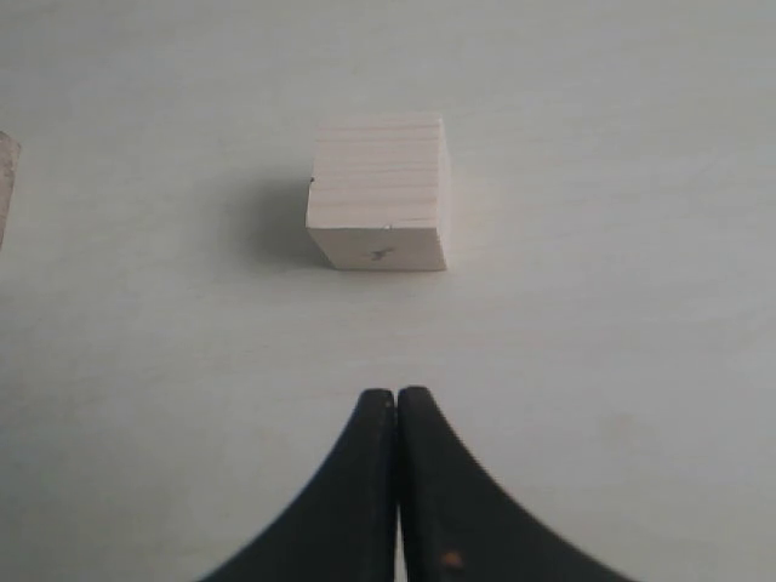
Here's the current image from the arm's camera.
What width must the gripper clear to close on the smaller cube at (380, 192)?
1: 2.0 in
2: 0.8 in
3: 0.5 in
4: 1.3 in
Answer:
1
